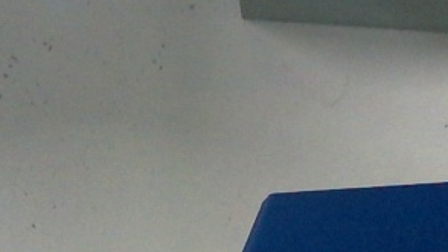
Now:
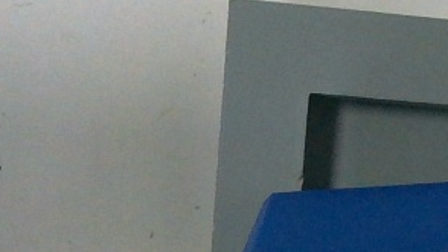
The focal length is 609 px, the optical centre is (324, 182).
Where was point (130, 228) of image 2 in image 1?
out of view
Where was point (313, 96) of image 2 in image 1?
out of view
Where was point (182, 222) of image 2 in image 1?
out of view
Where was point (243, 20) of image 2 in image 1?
out of view
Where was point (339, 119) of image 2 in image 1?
out of view
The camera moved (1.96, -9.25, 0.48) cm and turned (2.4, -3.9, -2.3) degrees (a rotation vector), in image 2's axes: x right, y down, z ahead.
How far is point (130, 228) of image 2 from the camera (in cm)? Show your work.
In image 1: out of view, so can't triangulate
Depth by eye ~ 22.0 cm
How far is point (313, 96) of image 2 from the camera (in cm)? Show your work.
In image 1: out of view, so can't triangulate
Depth by eye ~ 15.1 cm
